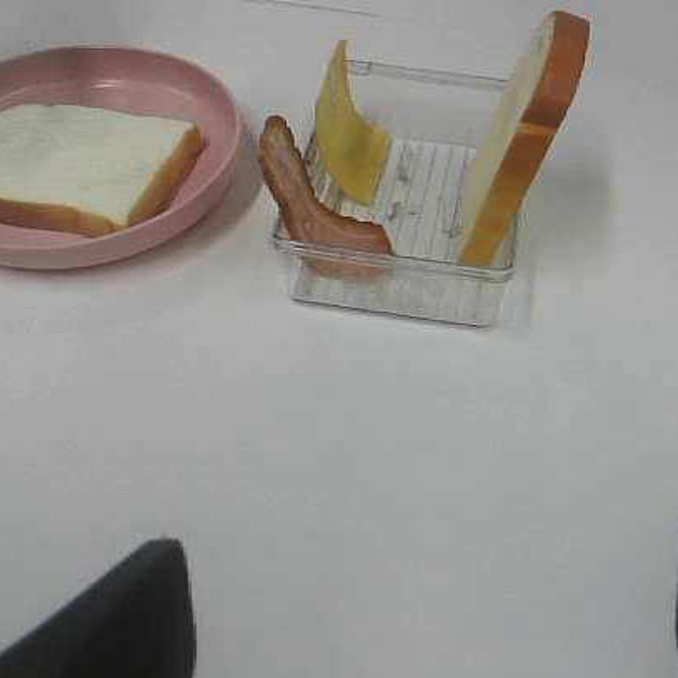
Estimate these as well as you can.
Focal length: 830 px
<question>Is the bacon strip left or right of the gripper, and by how much?</question>
<answer>The side offset from the fingertips to the bacon strip works out to 5.5 cm to the left.</answer>
<question>Estimate how far from the lens the bacon strip is.</question>
<answer>From where the picture was taken, the bacon strip is about 46.1 cm away.</answer>
